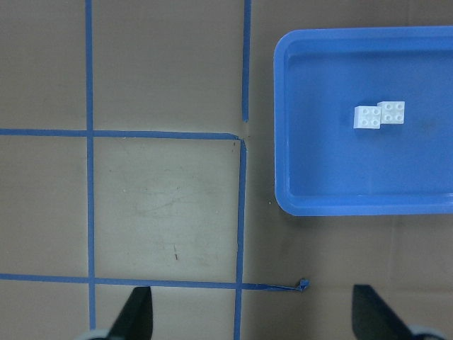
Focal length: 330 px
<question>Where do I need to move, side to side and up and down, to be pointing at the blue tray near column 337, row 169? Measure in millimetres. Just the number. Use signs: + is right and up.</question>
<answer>[155, 23]</answer>
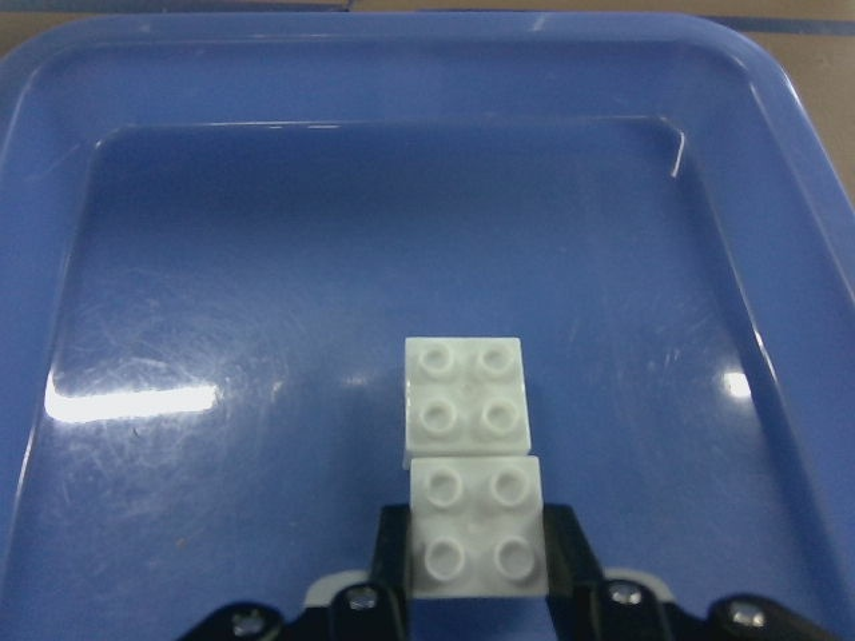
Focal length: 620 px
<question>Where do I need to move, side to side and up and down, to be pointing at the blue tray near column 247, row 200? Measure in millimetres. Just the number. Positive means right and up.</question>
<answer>[-75, 95]</answer>
